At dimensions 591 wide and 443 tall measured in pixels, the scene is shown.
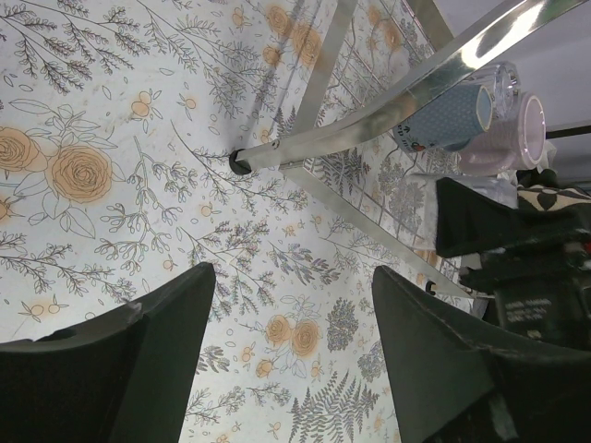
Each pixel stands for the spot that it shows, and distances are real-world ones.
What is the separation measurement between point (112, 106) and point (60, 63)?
3.8 centimetres

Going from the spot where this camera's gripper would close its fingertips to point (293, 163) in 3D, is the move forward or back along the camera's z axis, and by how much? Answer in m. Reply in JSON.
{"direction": "forward", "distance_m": 0.131}

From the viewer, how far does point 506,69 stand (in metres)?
0.393

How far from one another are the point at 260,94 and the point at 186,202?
5.11 inches

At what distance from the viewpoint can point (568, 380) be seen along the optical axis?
4.5cm

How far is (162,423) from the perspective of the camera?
94 mm

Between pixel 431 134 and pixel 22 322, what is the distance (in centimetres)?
38.5

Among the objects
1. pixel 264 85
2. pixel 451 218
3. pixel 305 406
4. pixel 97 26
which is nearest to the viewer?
pixel 97 26

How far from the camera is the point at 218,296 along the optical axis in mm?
313

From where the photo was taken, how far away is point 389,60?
0.483 m

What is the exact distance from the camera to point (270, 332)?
35.2cm

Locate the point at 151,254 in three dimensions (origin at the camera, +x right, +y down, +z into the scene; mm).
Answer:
(-112, 21, 275)

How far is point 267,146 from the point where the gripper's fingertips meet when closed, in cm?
15.6

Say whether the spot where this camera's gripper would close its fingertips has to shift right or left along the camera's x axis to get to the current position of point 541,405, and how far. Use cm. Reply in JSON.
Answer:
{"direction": "right", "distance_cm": 3.9}

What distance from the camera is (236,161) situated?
1.041ft

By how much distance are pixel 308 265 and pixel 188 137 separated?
17.9 centimetres

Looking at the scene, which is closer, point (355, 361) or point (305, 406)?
point (305, 406)

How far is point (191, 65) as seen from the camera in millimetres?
295

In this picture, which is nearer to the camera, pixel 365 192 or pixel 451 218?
pixel 451 218

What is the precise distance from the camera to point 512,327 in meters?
0.267

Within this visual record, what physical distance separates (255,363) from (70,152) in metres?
0.235

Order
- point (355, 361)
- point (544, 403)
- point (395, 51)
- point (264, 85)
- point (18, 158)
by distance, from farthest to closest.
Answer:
point (395, 51) → point (355, 361) → point (264, 85) → point (18, 158) → point (544, 403)

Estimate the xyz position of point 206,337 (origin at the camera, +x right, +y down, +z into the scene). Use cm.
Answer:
(-7.8, 9.5, 30.6)

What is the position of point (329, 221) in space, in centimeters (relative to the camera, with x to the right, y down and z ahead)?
(3.6, -0.5, 40.7)

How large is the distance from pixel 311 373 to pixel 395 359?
30.2 centimetres

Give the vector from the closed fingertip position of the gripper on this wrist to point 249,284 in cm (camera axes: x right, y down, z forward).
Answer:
(-4.1, 3.6, 18.6)

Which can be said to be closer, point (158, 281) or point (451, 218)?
point (158, 281)
